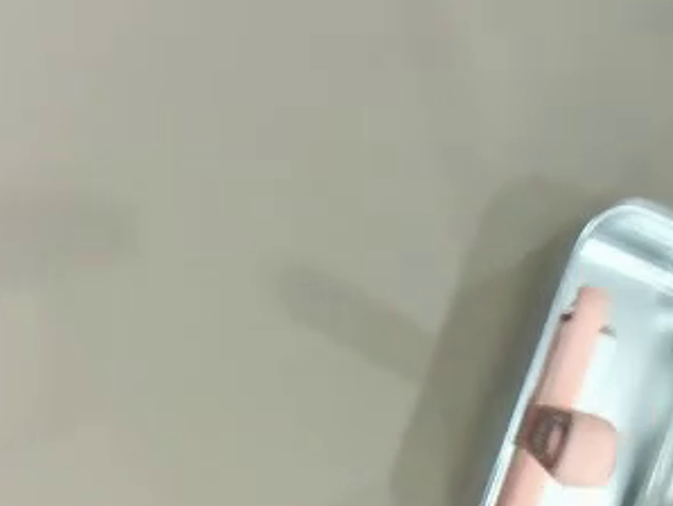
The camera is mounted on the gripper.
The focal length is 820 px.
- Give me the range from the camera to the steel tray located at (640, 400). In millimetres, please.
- 404 millimetres
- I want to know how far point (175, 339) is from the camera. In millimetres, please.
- 364 millimetres
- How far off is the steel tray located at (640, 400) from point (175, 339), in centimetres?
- 23.8 centimetres
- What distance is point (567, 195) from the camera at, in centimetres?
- 39.8 centimetres
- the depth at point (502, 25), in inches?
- 15.5 inches
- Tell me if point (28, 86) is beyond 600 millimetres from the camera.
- no
